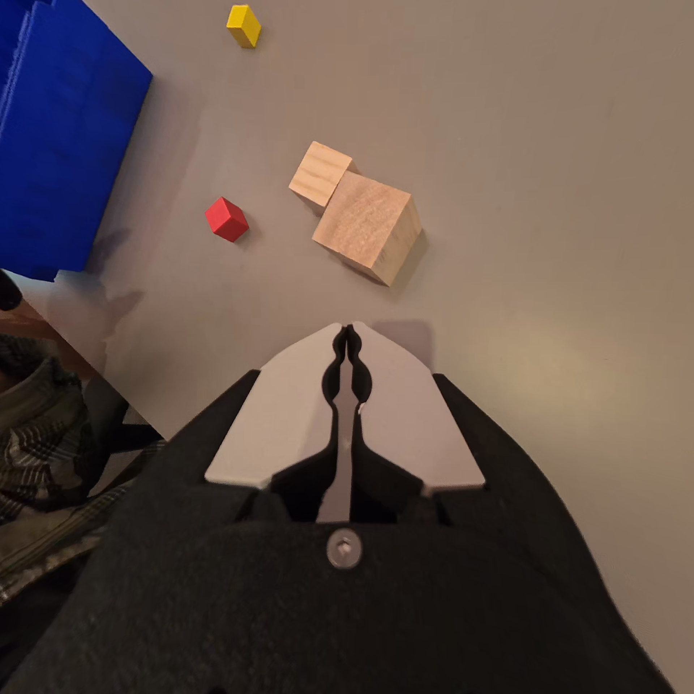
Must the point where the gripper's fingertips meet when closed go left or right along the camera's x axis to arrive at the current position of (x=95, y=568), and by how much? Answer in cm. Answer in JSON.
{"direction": "left", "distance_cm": 4.3}

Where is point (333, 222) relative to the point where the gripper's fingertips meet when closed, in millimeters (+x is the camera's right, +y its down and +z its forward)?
(-10, -75, 54)

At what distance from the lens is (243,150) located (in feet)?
0.970

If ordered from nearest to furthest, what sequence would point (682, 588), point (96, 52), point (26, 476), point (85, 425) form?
point (682, 588), point (96, 52), point (26, 476), point (85, 425)

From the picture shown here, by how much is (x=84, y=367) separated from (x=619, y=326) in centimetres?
96.8

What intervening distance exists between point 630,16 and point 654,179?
0.106 m

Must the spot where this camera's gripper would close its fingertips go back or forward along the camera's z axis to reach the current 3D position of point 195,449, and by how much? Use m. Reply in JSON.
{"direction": "back", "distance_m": 0.074}

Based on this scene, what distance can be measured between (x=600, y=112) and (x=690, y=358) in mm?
160

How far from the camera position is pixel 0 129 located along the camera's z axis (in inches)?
10.80

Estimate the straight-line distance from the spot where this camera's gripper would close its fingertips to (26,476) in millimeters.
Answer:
450

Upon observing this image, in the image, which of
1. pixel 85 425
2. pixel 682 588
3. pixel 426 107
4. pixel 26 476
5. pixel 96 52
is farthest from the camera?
pixel 85 425

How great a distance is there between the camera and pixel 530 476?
0.065 metres

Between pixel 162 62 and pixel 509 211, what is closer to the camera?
pixel 509 211

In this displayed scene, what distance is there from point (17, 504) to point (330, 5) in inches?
22.84

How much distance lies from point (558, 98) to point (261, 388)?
10.44 inches

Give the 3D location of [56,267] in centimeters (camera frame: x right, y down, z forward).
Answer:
(-36.2, -9.9, 36.3)

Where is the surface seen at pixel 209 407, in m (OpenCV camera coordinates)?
(-0.038, 0.017, 0.081)

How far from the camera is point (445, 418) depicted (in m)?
0.079

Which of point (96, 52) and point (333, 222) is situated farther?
point (96, 52)

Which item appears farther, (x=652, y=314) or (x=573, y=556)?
(x=652, y=314)

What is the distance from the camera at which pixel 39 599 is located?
0.269 m

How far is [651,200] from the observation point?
0.173 metres

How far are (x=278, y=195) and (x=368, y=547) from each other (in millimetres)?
298

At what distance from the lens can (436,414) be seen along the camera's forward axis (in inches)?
3.17

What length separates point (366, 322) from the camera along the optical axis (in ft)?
0.785

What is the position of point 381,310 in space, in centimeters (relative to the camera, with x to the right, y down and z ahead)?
(2.8, -2.9, 23.5)

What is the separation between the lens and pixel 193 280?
0.315 metres
